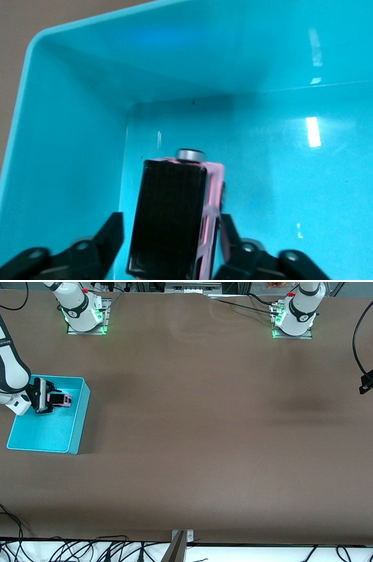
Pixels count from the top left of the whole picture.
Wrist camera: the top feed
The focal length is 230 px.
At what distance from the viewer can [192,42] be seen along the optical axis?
138mm

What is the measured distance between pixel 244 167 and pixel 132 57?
11.6cm

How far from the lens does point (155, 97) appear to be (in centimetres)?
20.6

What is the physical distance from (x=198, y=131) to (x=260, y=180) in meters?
0.065

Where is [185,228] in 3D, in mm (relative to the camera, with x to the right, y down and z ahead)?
(-2, 48, 122)

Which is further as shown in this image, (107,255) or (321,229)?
(321,229)

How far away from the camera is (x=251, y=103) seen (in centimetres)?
18.8

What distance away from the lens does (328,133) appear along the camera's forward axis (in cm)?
16.6

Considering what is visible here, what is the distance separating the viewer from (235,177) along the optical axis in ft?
0.588

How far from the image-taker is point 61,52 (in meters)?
0.148

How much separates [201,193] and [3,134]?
0.943ft

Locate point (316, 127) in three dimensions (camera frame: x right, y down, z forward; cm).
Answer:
(9.7, -1.0, 16.9)

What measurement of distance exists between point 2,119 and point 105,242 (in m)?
0.270

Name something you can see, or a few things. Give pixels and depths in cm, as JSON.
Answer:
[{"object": "jeep", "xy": [175, 216], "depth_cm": 12.5}]

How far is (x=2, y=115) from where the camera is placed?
0.949ft

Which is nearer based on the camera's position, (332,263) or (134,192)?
(332,263)

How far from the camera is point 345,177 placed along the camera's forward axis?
156mm
